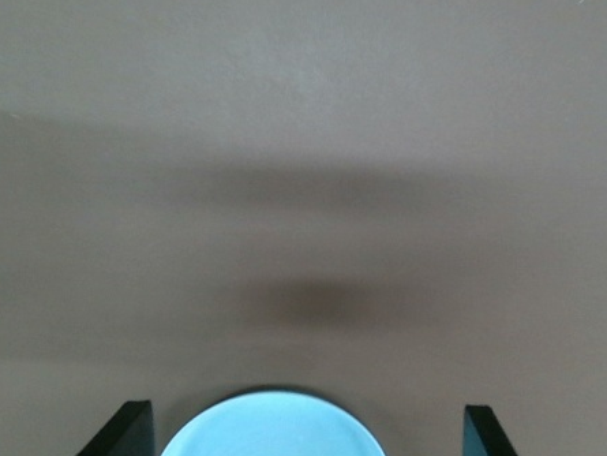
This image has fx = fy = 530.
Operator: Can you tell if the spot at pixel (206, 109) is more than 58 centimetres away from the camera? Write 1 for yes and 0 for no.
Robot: 0
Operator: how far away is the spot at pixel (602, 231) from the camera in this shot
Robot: 37.6 centimetres
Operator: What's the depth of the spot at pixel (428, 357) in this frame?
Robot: 39.8 centimetres
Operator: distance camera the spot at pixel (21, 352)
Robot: 40.3 centimetres
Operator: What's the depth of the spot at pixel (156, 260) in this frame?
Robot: 38.7 centimetres
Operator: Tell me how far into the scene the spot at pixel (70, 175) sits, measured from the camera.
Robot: 37.7 centimetres
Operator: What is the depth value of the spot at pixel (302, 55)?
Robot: 35.8 centimetres
